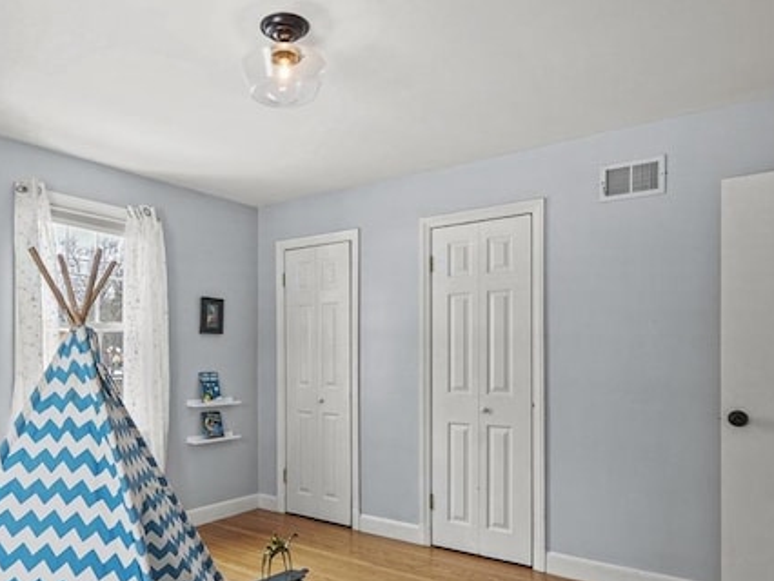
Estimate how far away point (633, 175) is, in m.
3.240
